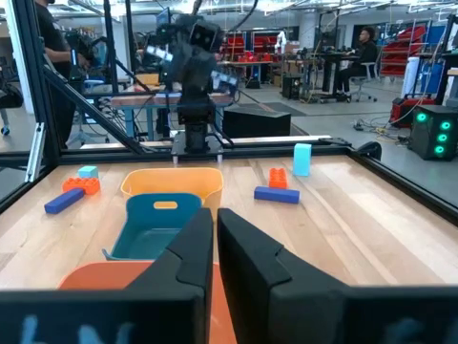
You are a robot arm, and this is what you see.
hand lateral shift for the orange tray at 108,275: left by 9cm
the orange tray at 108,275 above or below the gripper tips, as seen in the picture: below
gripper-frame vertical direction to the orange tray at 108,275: down
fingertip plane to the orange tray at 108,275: 14cm
